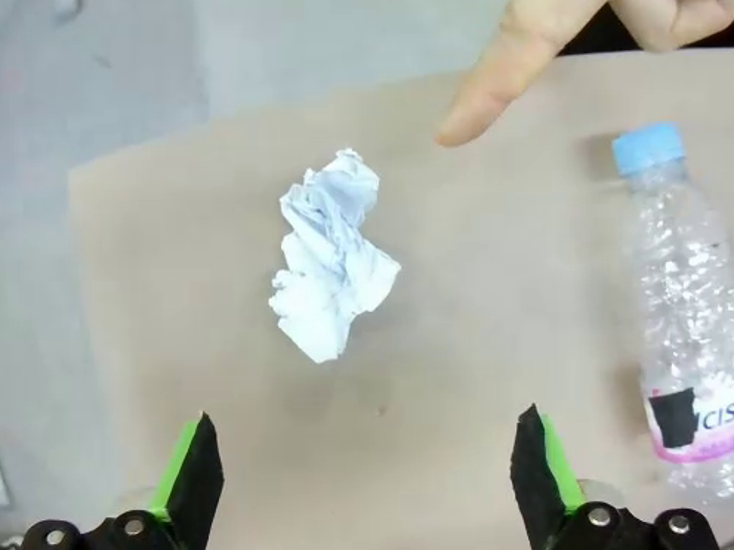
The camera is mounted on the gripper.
1. What is the distance between the crumpled white paper seen at [332, 255] and the surface at [43, 176], measured point to point (cm)? A rough figure will do. Don't use digits.
One hundred twenty centimetres
2. Work out how far the pink label seen at [724, 425] is from the surface at [156, 349]. Report lengths in cm. A rough figure will do. Don't use digits.
Twenty-five centimetres
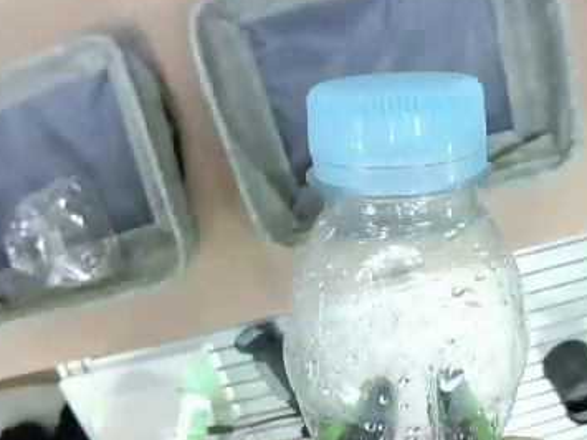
3. What is the distance between the surface at [114, 114] and the surface at [445, 412], measured point to point (cm)? A rough figure will do. Don't use digits.
Fifty centimetres
4. Work out how far the surface at [344, 156] is from the surface at [457, 369]. Report lengths in cm. A rough figure will do. Don't use digits.
Four centimetres
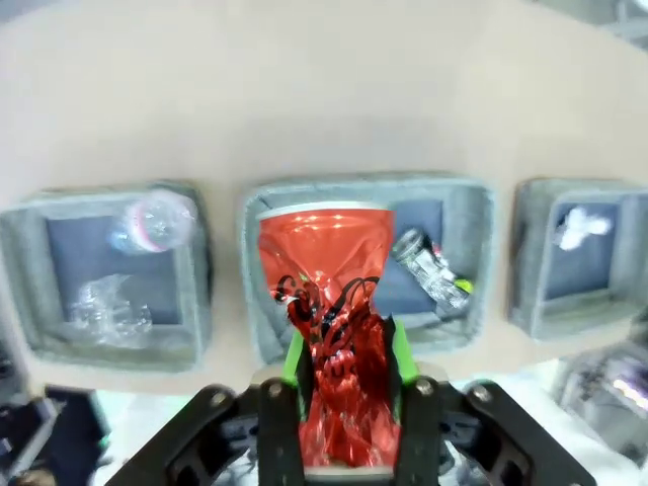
5. What is the distance between the surface at [75, 120] and the surface at [39, 145], measured point to point (cm)? A rough figure will do. Don't use digits.
Seven centimetres
6. Work out how far the crushed red can seen at [334, 344] is from the table seen at [324, 92]. Report lengths in cm. A rough figure will do. Don't use digits.
Thirty-six centimetres
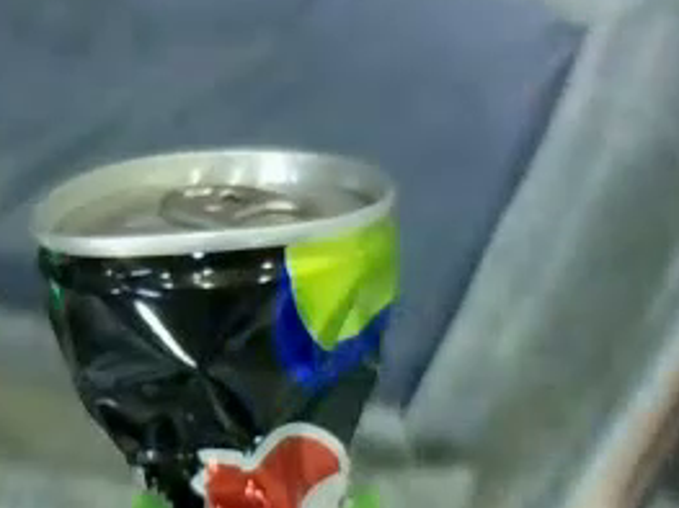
7. What is the distance between the can seen at [218, 328] and the surface at [515, 81], measured point to point (cm)? A rough figure will do. Don't use digits.
Twenty-three centimetres
8. Work out how far the surface at [298, 156] is from the surface at [225, 112]. Report lengths in cm. A rough figure will do. Don't use digits.
Eighteen centimetres
